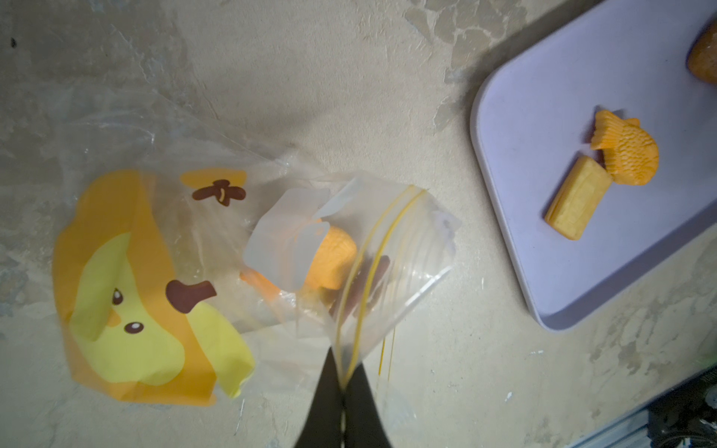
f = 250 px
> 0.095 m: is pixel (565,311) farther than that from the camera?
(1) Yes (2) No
(1)
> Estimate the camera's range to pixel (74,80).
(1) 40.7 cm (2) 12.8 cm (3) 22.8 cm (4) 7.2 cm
(2)
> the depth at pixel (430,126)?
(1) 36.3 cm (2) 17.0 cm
(2)
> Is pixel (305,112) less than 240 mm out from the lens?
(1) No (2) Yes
(2)
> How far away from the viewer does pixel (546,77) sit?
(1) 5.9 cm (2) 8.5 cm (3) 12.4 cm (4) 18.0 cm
(4)
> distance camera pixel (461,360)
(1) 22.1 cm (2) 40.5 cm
(1)
